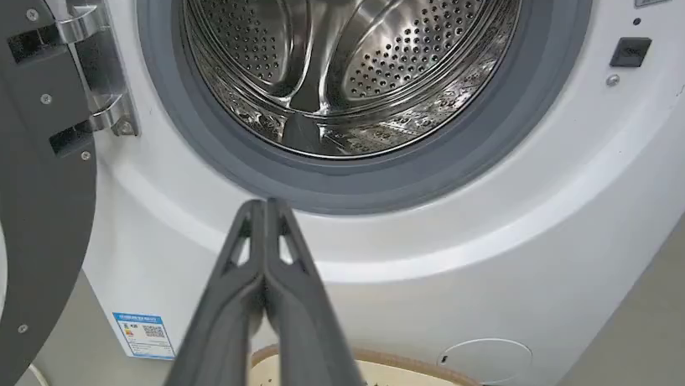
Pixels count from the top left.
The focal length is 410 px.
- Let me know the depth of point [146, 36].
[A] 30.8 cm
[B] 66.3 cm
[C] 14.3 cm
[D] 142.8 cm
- A
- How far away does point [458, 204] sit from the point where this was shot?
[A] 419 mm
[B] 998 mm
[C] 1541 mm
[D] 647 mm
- A
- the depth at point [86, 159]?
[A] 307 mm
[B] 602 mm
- A
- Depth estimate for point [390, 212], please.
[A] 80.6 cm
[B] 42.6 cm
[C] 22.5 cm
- B
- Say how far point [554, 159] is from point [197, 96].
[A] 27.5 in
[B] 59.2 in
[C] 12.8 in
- C
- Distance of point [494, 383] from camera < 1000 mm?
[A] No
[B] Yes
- B
